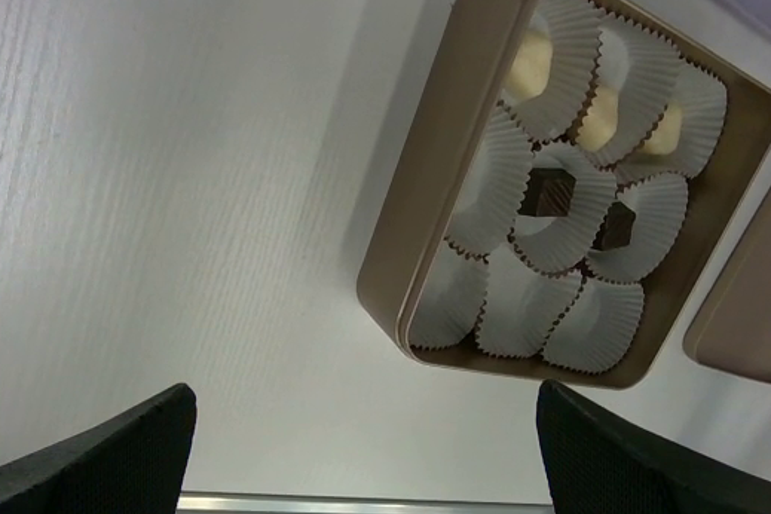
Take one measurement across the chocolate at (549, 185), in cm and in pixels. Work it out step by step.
Physical size ~ 2.7 cm
Edge pixels: (542, 215), (554, 167)
Size in pixels = sqrt((554 - 542)**2 + (215 - 167)**2) = 49 px
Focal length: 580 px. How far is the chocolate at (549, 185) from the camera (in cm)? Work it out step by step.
Depth = focal length * physical size / size in pixels = 580 * 2.7 / 49 = 32.0 cm
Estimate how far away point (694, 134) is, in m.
0.34
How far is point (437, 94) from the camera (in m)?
0.28
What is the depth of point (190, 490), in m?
0.34
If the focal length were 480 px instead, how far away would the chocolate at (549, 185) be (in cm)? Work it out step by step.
Depth = focal length * physical size / size in pixels = 480 * 2.7 / 49 = 26.4 cm
